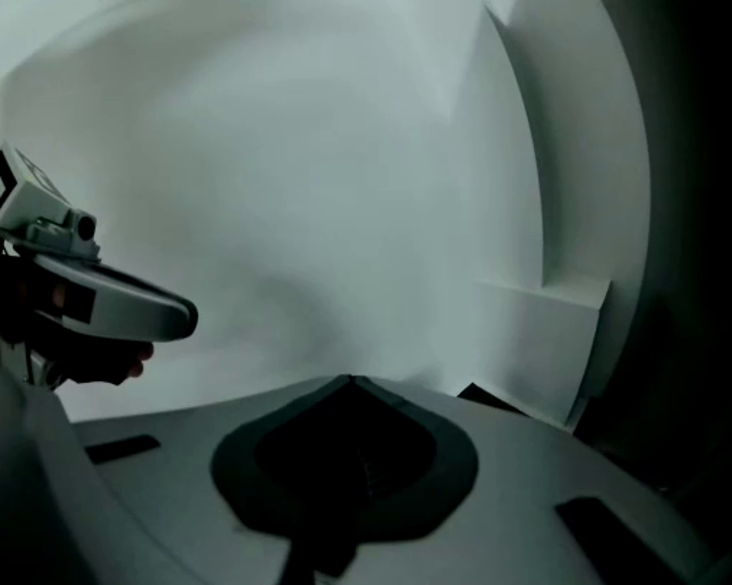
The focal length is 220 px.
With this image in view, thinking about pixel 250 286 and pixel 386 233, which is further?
pixel 386 233

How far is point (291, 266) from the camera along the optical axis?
0.902 feet

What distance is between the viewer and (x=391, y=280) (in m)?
0.354

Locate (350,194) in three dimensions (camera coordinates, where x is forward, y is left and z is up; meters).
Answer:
(0.289, 0.021, 0.139)

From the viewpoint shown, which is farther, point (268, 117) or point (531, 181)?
point (531, 181)

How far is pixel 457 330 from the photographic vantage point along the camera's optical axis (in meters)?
0.465

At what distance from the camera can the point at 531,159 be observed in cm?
25.1

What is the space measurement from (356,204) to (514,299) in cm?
32.9

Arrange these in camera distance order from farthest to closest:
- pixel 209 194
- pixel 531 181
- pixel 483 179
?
pixel 483 179, pixel 531 181, pixel 209 194

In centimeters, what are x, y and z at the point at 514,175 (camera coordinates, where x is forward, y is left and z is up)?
(28.5, -24.0, 18.2)

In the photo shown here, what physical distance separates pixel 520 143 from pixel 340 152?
276 millimetres

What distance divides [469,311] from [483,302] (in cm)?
4.5

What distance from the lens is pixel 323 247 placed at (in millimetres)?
290

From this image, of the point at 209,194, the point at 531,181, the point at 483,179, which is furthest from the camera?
the point at 483,179

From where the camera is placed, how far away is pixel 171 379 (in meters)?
0.226

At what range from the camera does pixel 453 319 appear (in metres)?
0.450

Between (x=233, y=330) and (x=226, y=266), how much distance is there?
0.273 feet

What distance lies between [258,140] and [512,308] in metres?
0.492

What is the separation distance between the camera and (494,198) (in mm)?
331

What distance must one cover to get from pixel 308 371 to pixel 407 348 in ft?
0.611

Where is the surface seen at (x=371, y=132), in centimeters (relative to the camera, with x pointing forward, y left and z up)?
(27.7, -1.0, 23.9)

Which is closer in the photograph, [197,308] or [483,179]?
[197,308]

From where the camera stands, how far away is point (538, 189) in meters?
0.265
